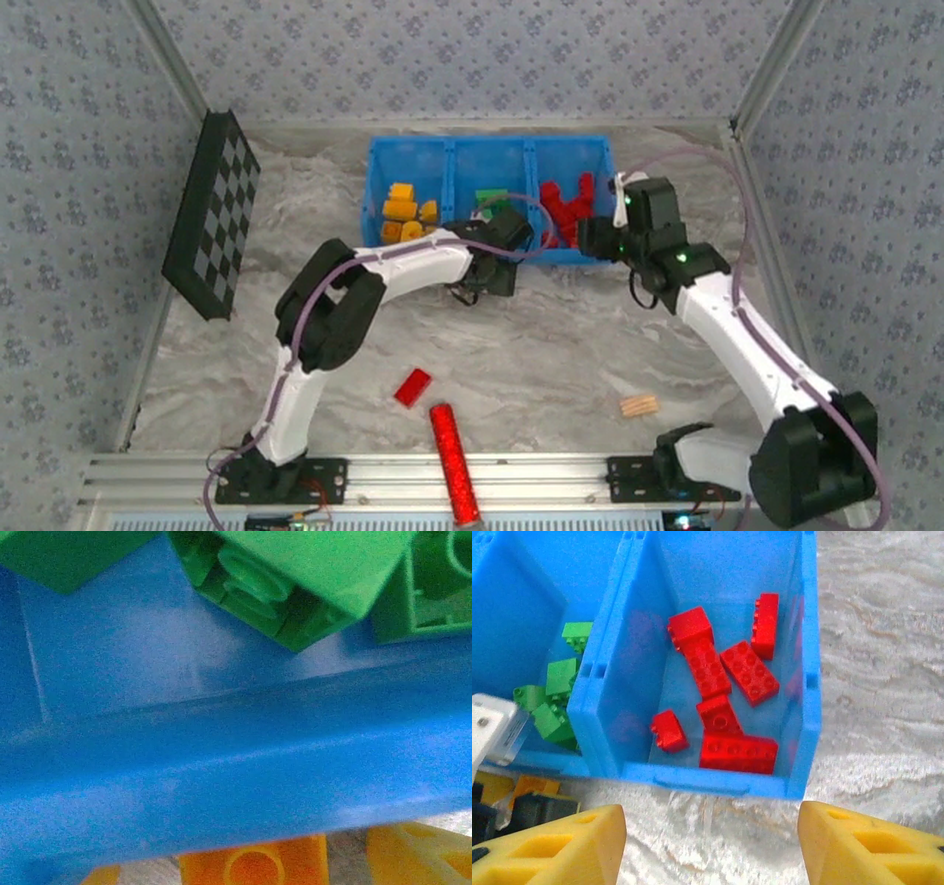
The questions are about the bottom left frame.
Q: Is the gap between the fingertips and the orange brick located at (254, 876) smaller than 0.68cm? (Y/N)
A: N.
